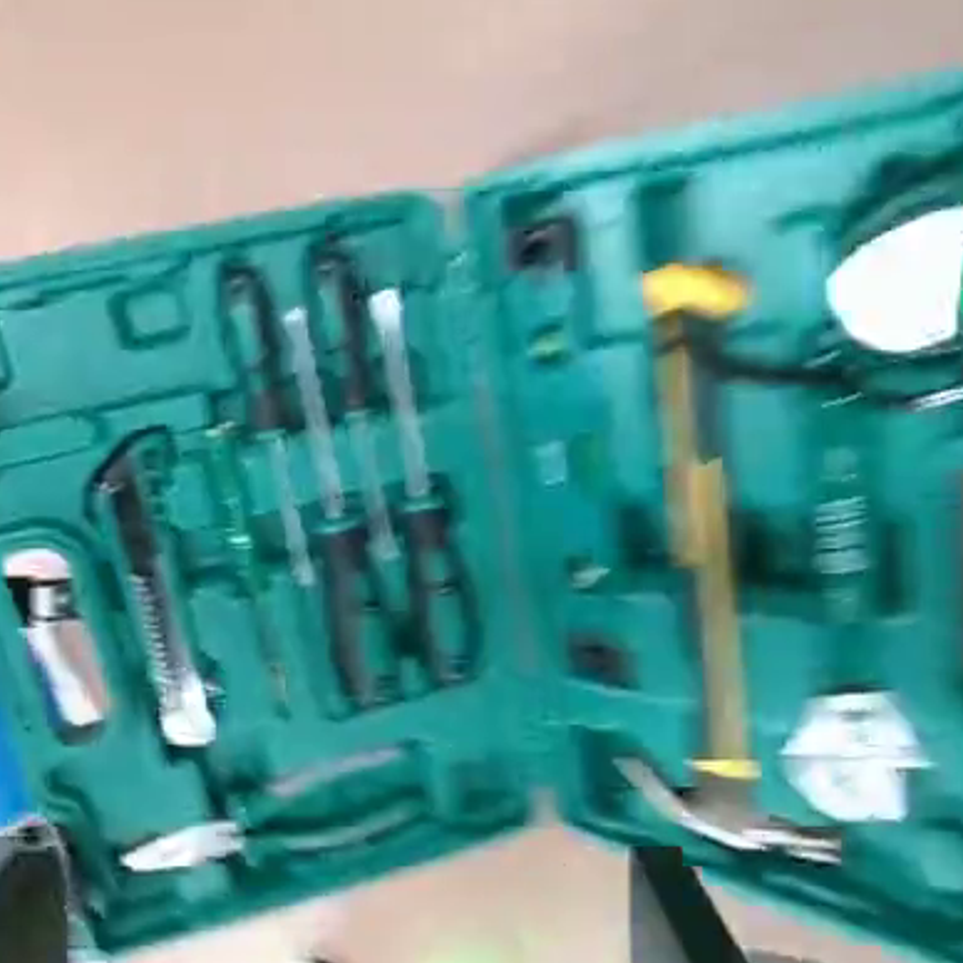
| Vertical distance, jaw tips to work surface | 31.0 centimeters |
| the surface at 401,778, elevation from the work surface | 11.3 centimeters |
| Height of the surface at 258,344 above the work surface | 13.2 centimeters |
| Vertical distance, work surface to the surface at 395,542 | 9.1 centimeters |
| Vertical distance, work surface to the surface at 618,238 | 3.1 centimeters |
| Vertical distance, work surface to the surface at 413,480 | 7.7 centimeters |
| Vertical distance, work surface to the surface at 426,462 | 7.0 centimeters |
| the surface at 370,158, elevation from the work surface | 0.0 centimeters |
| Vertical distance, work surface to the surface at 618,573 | 3.1 centimeters |
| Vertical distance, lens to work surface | 39.0 centimeters |
